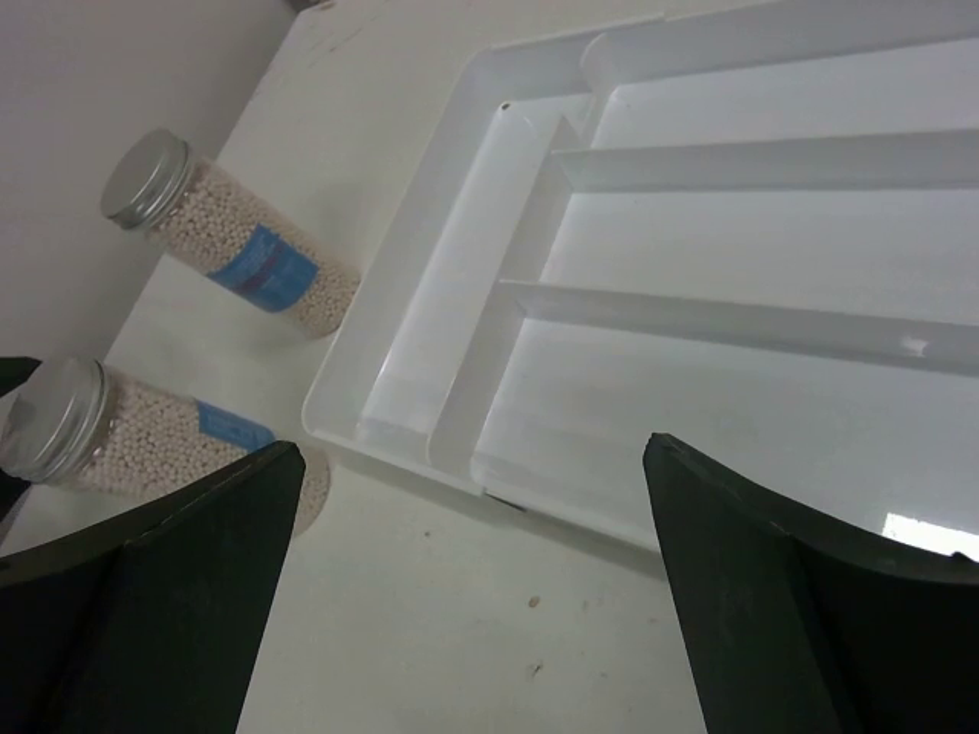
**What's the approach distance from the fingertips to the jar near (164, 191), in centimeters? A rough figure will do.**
About 19 centimeters.

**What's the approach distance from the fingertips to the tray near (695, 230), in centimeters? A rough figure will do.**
About 16 centimeters.

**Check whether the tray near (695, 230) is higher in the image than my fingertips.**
Yes.

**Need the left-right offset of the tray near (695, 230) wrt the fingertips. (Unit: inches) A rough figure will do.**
Right by 4 inches.

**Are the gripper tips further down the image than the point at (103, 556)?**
No.

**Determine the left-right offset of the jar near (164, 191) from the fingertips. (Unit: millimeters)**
Left by 166 millimeters.

